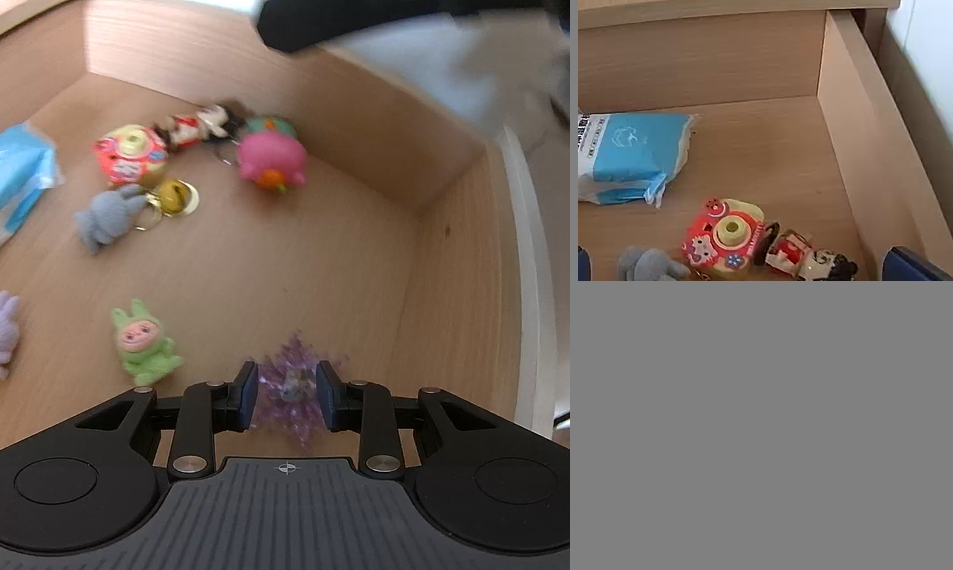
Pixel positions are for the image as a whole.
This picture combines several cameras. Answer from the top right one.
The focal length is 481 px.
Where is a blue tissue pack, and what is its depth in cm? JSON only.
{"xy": [613, 161], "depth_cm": 36.5}
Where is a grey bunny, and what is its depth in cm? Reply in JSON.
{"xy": [652, 270], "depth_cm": 32.4}
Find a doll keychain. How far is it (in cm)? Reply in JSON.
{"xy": [812, 264], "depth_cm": 31.5}
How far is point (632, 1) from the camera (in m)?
0.389
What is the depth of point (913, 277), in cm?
10.7
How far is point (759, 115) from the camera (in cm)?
45.5
